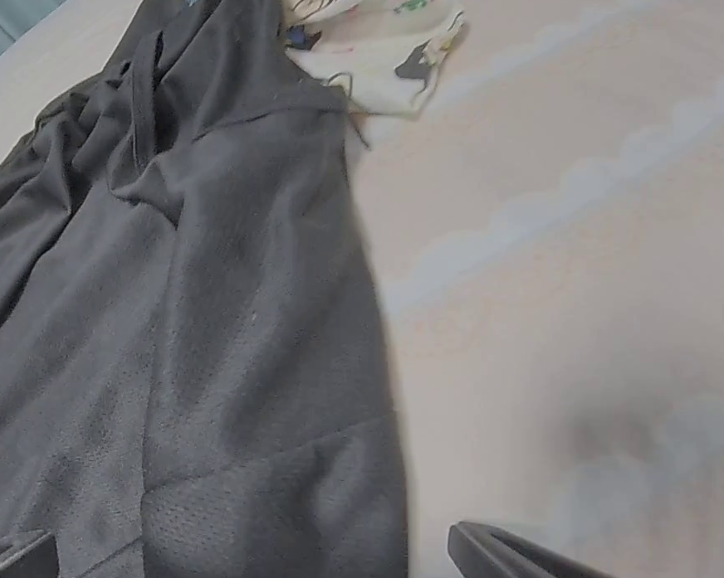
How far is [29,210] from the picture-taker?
228 millimetres

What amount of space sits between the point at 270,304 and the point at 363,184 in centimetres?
6.6

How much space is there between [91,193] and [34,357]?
109 mm

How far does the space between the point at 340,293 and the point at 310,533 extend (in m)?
0.07

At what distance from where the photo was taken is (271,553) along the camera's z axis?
0.293 feet

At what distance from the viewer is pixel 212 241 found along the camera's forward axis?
12.4cm

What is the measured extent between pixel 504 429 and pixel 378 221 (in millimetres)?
79

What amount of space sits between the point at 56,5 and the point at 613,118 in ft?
5.59

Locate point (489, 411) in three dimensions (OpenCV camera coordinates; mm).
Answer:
(33, 31, 109)

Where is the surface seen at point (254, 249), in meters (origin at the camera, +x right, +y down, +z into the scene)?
(-0.033, -0.013, 0.129)

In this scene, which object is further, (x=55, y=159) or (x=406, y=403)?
(x=55, y=159)

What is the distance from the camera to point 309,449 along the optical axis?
0.10 meters

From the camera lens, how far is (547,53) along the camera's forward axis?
177 mm

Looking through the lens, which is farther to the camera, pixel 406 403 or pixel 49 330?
pixel 49 330

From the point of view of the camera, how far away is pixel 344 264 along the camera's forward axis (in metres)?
0.13

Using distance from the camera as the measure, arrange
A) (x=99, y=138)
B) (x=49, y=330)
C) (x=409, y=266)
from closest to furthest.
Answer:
(x=409, y=266)
(x=49, y=330)
(x=99, y=138)

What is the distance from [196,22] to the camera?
0.635 feet

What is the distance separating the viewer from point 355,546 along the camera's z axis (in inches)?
3.62

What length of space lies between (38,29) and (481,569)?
4.177 feet

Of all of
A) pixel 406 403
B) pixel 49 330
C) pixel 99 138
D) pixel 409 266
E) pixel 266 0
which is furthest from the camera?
pixel 99 138

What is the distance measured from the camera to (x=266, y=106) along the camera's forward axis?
163 mm

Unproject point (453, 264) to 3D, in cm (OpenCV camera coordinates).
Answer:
(2.8, -0.8, 13.4)

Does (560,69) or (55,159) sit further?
(55,159)
